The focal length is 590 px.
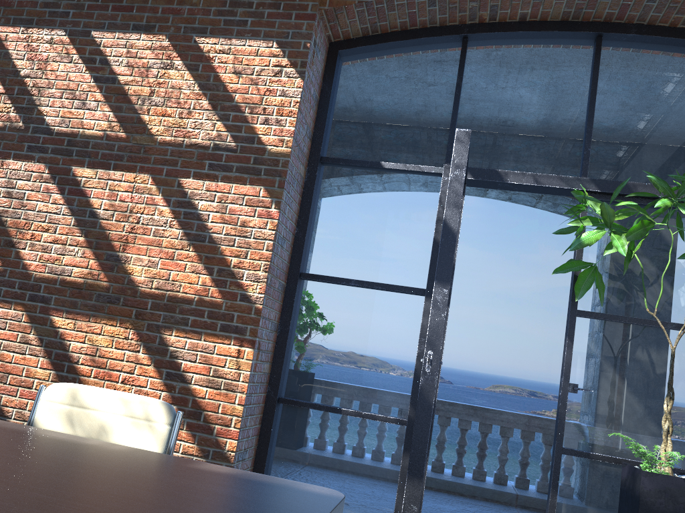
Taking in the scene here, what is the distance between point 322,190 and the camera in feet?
13.4

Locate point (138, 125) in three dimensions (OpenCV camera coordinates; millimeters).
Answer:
(-1336, -1014, 3876)

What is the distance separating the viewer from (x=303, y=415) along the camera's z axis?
384 cm

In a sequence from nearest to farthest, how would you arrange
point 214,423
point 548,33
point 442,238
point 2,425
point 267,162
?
point 2,425, point 442,238, point 214,423, point 267,162, point 548,33

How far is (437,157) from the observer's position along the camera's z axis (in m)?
3.98

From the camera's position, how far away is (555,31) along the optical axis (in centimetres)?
390

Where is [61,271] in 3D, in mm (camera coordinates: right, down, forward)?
(-1798, -55, 3790)

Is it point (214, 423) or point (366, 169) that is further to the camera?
point (366, 169)

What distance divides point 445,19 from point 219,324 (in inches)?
98.8

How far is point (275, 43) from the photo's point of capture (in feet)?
12.5

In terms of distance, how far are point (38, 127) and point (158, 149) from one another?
0.91m

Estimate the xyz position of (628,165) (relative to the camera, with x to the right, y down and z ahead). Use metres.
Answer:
(1.81, -0.72, 3.75)

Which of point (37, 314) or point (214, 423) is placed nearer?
point (214, 423)

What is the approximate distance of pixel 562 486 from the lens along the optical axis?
3.50m

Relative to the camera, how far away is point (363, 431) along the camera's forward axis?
12.3 feet

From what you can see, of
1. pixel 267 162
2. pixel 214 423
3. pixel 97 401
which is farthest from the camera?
pixel 267 162

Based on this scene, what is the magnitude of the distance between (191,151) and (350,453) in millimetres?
2168

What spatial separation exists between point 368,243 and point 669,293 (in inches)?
73.7

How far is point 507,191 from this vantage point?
7.29m

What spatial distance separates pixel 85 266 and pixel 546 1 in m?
3.37

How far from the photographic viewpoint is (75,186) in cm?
388

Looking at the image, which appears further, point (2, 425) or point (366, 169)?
point (366, 169)

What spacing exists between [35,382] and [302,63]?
261cm
